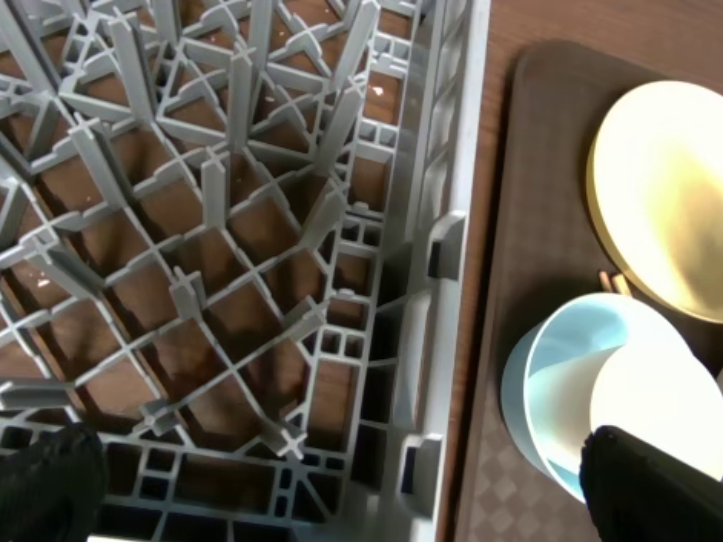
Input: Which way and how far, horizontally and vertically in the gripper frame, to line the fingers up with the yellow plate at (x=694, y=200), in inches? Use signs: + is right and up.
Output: [10.7, -1.6]
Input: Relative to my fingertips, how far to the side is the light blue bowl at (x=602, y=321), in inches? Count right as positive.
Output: 6.3
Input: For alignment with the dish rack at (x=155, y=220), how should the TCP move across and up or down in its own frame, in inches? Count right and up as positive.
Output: [-4.1, -1.0]
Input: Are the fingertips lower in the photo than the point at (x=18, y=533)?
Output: no
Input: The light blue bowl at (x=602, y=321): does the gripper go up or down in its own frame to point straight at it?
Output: down
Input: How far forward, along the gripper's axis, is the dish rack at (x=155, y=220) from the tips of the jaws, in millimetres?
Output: 199
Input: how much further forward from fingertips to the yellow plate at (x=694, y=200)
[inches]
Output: 11.5
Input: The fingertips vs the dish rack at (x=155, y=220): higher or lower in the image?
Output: lower
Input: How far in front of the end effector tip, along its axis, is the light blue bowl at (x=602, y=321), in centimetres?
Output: 18.9
